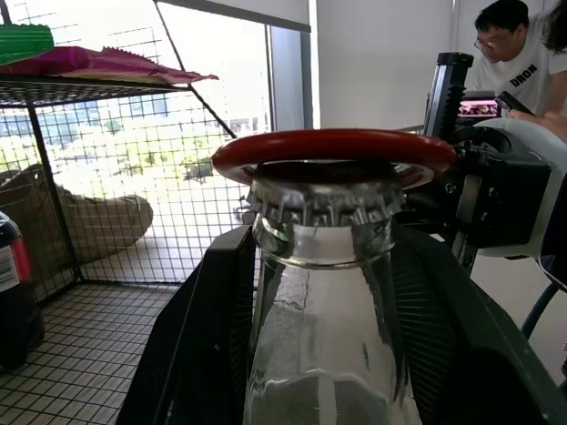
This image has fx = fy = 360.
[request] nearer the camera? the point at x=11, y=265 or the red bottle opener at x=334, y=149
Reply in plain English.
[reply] Comparing the point at x=11, y=265 and the red bottle opener at x=334, y=149, the smaller distance from the camera belongs to the red bottle opener at x=334, y=149.
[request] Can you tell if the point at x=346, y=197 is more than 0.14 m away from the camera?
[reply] No
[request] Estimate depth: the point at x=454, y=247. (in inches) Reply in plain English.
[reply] Relative to the camera, the point at x=454, y=247 sits at a depth of 6.0 in.
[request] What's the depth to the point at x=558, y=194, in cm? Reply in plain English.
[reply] The point at x=558, y=194 lies at roughly 13.9 cm from the camera.
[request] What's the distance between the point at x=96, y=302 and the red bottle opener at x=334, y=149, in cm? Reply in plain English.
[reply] The distance from the point at x=96, y=302 to the red bottle opener at x=334, y=149 is 38.8 cm.
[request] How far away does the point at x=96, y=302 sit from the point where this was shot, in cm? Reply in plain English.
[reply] The point at x=96, y=302 lies at roughly 37.4 cm from the camera.
